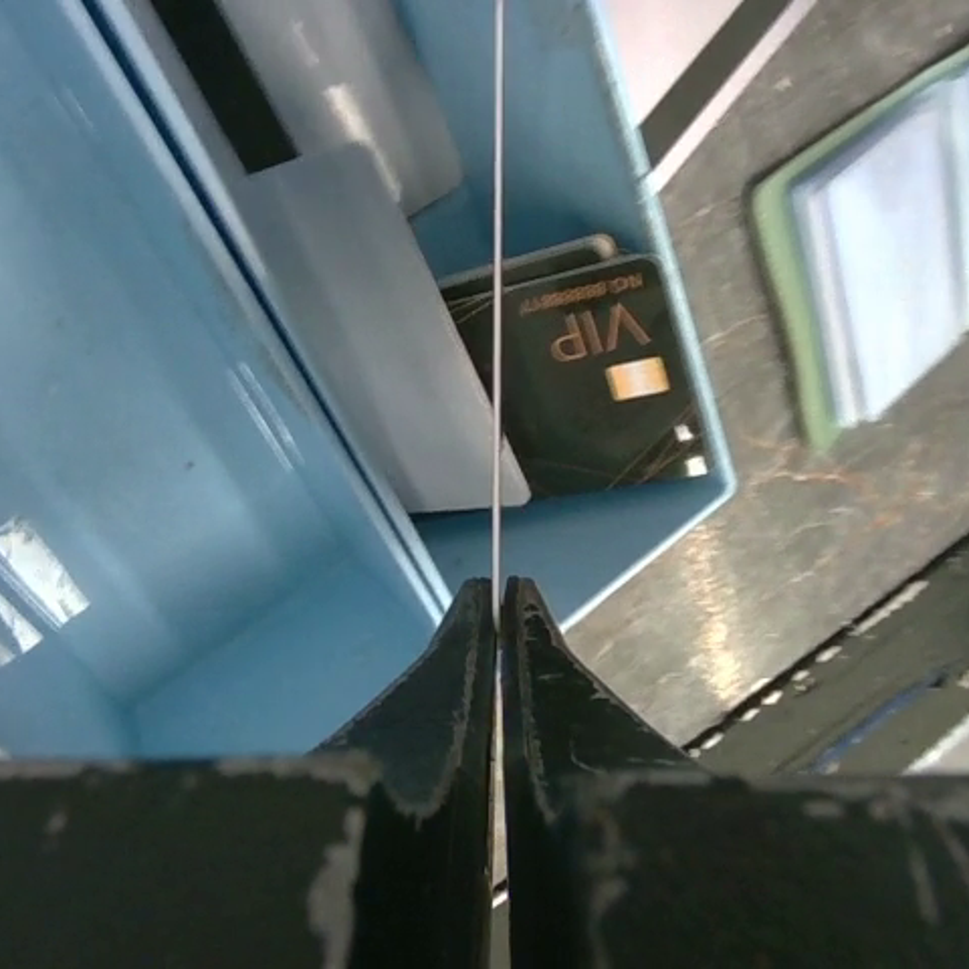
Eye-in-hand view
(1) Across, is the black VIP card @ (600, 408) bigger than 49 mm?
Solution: no
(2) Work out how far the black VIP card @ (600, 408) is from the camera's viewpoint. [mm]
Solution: 189 mm
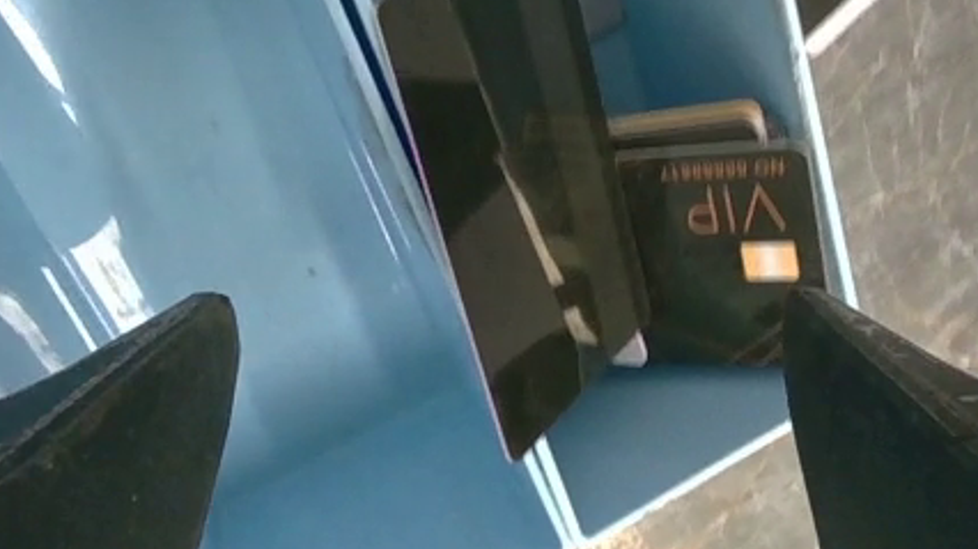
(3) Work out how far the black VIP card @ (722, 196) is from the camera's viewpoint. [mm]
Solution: 198 mm
